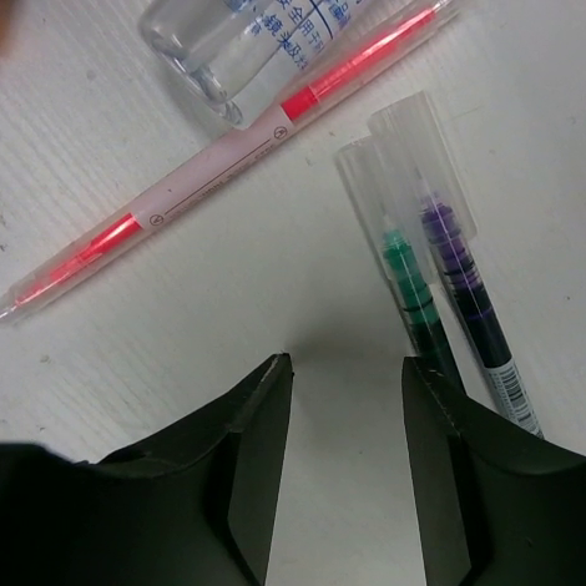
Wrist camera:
The displacement taking the purple-inked pen at (x=461, y=281) to the green-inked pen at (x=414, y=293), expressed in the camera's left/right, up/down and forward/back, is 1.4 cm to the left, 0.4 cm down and 0.1 cm forward.
Going from the long pink-and-red pen at (x=225, y=156) to the green-inked pen at (x=414, y=293) in camera left/right, up/down and forward/back terms: 5.2 cm to the right, 3.5 cm down and 2.0 cm forward.
